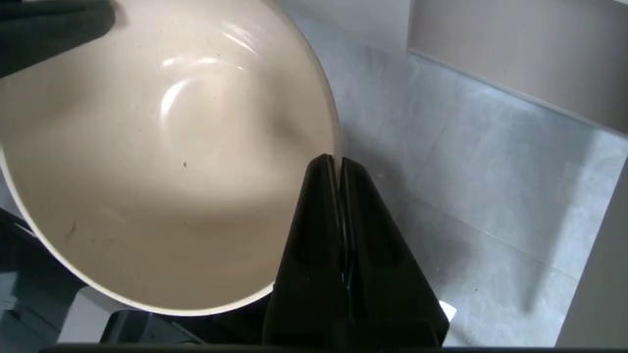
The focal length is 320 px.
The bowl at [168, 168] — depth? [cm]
19.0 cm

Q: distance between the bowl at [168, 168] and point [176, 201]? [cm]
2.1 cm

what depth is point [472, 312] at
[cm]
66.3 cm

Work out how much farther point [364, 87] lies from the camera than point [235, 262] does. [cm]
52.7 cm

